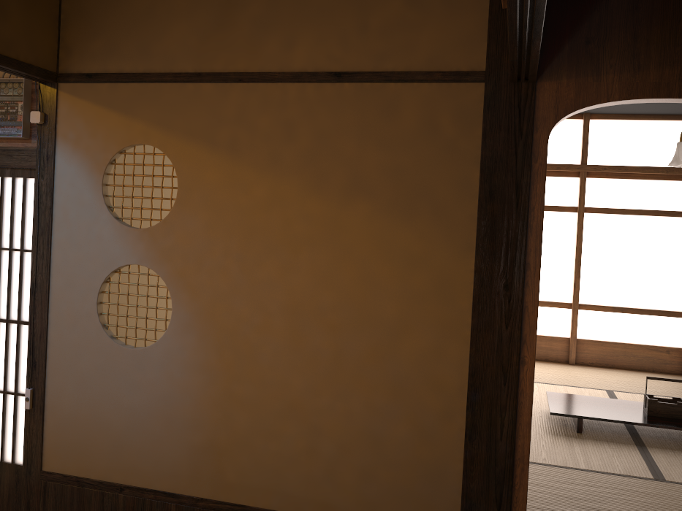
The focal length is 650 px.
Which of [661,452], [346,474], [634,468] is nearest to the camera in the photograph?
[346,474]

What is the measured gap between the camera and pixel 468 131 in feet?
9.12

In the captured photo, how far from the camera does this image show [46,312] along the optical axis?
3.37 meters

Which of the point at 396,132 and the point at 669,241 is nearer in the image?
the point at 396,132

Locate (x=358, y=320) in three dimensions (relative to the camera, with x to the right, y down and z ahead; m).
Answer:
(0.08, 0.29, 2.94)

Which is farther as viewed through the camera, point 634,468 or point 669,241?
point 669,241

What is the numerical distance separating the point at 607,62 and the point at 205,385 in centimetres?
231

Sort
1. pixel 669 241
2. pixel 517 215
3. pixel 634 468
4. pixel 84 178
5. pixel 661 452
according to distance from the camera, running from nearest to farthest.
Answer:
pixel 517 215, pixel 84 178, pixel 634 468, pixel 661 452, pixel 669 241

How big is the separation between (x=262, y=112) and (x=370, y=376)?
1.32 m

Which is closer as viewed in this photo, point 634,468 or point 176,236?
point 176,236

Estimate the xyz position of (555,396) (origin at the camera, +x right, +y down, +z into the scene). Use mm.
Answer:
(1625, 1072, 4931)

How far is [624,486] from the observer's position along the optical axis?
357cm

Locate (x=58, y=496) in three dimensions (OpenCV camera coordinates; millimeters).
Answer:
(-1447, 1238, 3391)

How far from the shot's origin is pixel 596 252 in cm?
1057

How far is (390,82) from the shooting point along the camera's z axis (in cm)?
285

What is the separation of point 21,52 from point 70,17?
1.17ft

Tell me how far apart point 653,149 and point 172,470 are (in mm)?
9709

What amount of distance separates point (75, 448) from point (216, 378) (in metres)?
0.88

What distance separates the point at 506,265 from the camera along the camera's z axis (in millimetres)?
2754

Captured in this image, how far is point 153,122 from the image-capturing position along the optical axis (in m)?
3.18

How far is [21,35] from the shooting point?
3.05 m

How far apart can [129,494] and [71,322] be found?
2.99 feet

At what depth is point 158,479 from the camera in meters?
3.25
